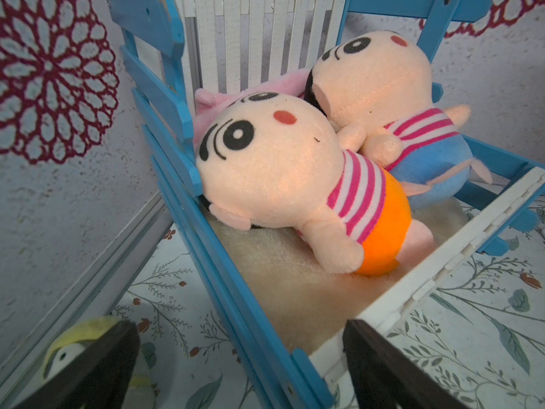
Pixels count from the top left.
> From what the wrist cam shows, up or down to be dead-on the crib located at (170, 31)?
up
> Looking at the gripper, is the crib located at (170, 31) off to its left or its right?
left
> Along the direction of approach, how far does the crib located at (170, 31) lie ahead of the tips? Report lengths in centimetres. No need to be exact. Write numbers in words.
five centimetres
